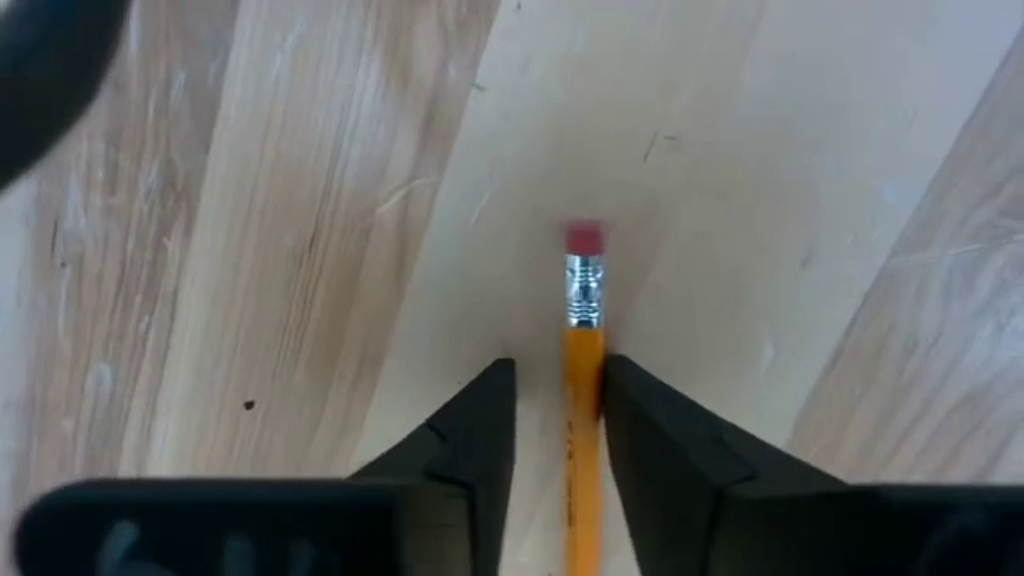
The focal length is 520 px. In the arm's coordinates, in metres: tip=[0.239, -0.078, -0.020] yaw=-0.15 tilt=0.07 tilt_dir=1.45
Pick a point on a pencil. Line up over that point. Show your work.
Pencil: pixel (583, 418)
Where the gripper would land: (563, 384)
Gap right in the picture ≈ 0.004 m
Gap up in the picture ≈ -0.004 m
Picture right, in the arm's axes = (cos(yaw), sin(yaw)) = (cos(-0.15), sin(-0.15)) = (0.989, -0.149)
Picture up, in the arm's axes = (-sin(yaw), cos(yaw)) = (0.149, 0.989)
Move = gap right × picture right + gap up × picture up = 0.004 × (0.989, -0.149) + (-0.004) × (0.149, 0.989) = (0.003, -0.005) m
Goal = tip + move = (0.239, -0.078) + (0.003, -0.005) = (0.242, -0.083) m
Length of the move = √(0.003² + (-0.005)²) = 0.006 m
Lined up before moving (within 0.02 m)? 0.006 < 0.02, so yes
